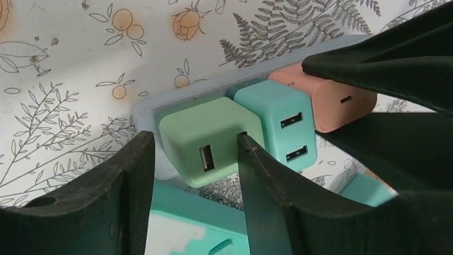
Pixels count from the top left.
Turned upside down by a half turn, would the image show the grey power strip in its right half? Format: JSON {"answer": "yes"}
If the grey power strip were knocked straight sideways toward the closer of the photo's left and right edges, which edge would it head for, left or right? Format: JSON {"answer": "left"}
